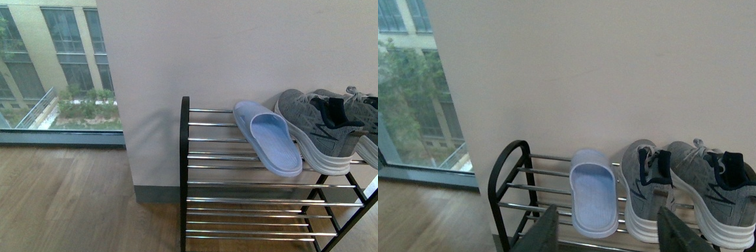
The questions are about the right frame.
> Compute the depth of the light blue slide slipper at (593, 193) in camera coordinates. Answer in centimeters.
About 49.5 centimeters.
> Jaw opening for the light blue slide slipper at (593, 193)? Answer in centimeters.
About 9.0 centimeters.
